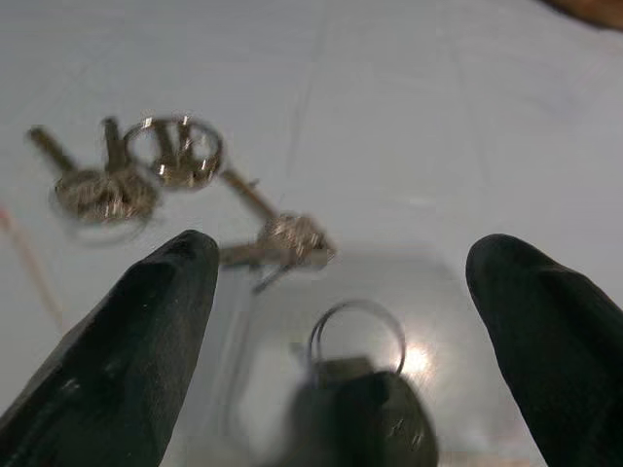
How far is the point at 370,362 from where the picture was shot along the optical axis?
5.51 inches

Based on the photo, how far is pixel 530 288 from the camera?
78 mm

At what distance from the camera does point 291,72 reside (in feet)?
0.794

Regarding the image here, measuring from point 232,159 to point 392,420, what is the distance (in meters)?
0.124

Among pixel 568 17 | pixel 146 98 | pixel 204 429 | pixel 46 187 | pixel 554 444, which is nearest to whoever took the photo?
pixel 554 444

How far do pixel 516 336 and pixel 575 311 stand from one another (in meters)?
0.016

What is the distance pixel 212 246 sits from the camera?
10.2cm

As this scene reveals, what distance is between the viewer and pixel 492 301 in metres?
0.090

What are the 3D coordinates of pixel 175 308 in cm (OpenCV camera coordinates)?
(-2.5, 1.5, 7.1)

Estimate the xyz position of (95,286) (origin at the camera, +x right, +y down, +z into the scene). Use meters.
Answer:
(-0.073, 0.020, 0.131)

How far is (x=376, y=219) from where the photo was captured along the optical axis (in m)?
0.183

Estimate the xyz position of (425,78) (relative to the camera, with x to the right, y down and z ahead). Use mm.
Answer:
(82, -108, 287)

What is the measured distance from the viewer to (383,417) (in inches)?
4.69

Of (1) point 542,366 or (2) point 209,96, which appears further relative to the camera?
(2) point 209,96

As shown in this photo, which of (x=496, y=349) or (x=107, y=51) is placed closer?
(x=496, y=349)

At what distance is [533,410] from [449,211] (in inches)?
5.37

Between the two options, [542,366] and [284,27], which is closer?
[542,366]

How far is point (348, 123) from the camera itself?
0.225m

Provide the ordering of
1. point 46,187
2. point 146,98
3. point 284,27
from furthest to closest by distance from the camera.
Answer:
point 284,27 → point 146,98 → point 46,187

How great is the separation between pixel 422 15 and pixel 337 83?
0.180 m

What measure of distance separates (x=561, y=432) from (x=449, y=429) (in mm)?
71

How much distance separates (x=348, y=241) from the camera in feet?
0.556

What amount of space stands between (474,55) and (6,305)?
0.361m
